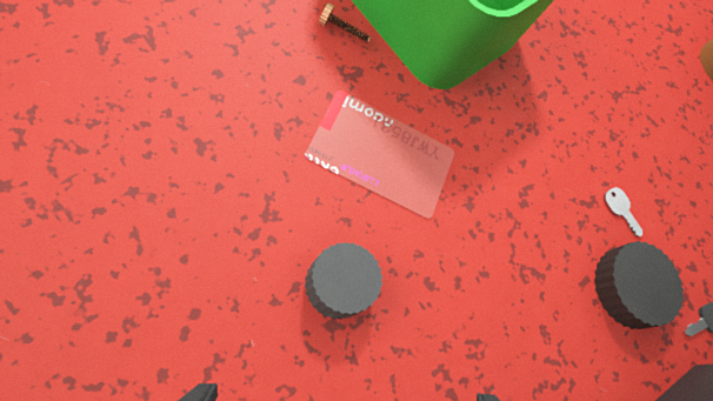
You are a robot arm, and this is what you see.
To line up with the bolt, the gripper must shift left.
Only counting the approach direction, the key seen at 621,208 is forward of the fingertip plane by 220 millimeters.
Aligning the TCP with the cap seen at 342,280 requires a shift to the left.
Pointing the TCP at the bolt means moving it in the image up.
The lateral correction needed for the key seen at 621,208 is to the right.
